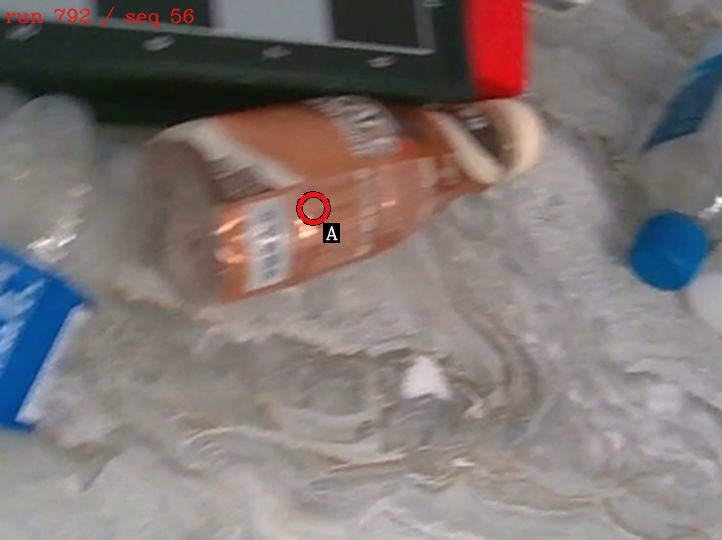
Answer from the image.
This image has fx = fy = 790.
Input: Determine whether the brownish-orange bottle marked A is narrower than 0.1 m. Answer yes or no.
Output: yes
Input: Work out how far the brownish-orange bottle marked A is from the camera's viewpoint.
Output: 0.237 m
